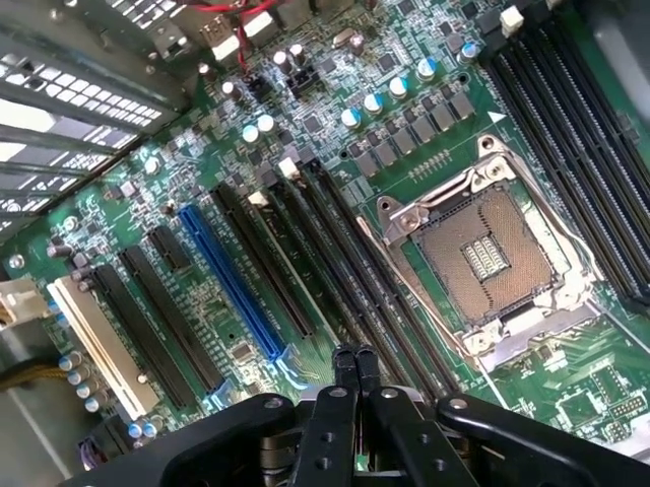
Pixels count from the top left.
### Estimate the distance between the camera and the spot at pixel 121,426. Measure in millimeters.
223 mm

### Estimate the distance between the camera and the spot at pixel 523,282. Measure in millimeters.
193 mm

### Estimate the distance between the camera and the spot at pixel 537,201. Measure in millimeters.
189 mm

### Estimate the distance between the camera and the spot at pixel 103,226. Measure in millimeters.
218 mm

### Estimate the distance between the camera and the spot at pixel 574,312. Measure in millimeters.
182 mm

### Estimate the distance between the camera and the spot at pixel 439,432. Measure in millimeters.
86 mm

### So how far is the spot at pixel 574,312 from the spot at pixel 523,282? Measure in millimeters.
25 mm

